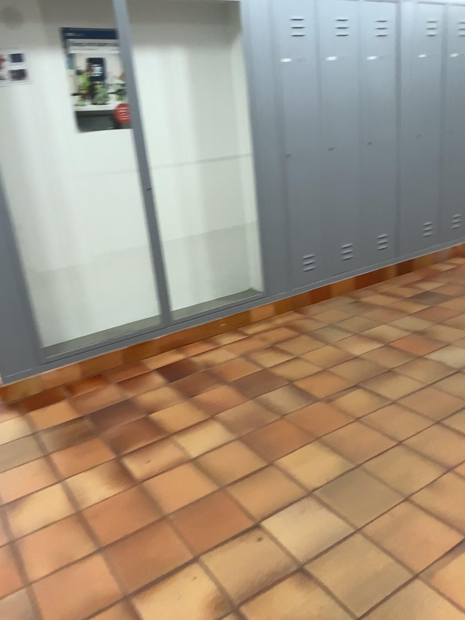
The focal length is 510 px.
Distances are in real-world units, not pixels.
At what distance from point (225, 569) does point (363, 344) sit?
1.87 meters

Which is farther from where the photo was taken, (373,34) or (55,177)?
(373,34)

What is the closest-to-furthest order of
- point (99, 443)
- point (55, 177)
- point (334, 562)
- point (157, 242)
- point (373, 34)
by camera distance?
point (334, 562) → point (99, 443) → point (55, 177) → point (157, 242) → point (373, 34)

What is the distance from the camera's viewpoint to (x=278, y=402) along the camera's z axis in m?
2.66

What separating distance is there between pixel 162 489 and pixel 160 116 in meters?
2.50

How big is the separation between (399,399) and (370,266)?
81.0 inches

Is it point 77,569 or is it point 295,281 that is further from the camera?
point 295,281

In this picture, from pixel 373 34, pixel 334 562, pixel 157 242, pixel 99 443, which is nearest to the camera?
pixel 334 562

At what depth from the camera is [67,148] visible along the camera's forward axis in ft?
10.6

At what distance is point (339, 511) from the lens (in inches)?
73.9

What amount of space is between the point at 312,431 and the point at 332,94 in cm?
261

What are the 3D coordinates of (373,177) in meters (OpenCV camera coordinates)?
(1.17, -1.04, 4.24)

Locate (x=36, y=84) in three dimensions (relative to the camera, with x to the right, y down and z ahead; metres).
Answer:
(-1.16, -1.30, 3.06)

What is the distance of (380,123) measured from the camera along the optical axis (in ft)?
13.6

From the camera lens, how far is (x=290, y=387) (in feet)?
9.16

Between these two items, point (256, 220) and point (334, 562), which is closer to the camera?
point (334, 562)

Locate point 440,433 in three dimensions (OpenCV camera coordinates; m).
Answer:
(0.92, 0.57, 2.26)

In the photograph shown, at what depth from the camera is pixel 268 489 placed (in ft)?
6.66

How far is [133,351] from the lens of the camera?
3.44 metres

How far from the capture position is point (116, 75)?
10.8 ft

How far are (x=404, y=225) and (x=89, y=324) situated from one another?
2829 millimetres

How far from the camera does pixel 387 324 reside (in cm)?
348

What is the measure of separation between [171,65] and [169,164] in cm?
65
